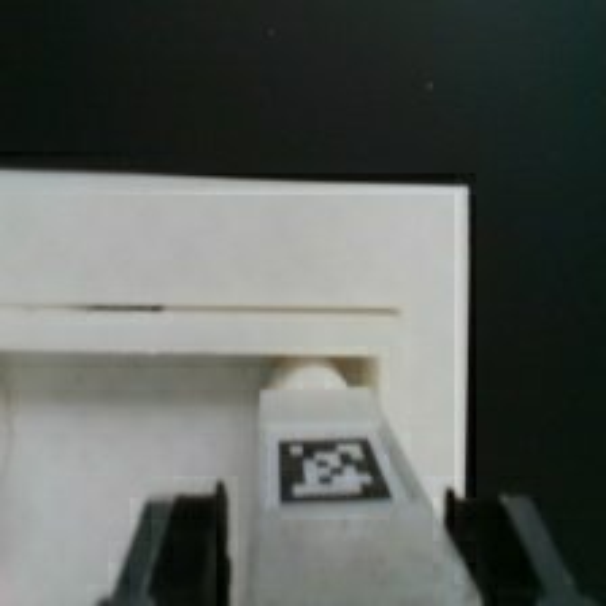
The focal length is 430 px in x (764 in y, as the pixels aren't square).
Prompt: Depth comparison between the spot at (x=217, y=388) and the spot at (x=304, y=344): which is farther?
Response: the spot at (x=217, y=388)

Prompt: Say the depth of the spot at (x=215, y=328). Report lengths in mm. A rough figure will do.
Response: 119mm

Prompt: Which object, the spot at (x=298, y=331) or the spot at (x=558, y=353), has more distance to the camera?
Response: the spot at (x=558, y=353)

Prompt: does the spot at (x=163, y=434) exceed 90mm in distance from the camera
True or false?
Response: true

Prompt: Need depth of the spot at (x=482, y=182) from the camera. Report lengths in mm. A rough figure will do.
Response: 154mm

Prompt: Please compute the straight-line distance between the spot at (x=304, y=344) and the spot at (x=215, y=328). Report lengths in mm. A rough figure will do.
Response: 25mm

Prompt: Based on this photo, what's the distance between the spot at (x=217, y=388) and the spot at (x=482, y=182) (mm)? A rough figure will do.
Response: 102mm

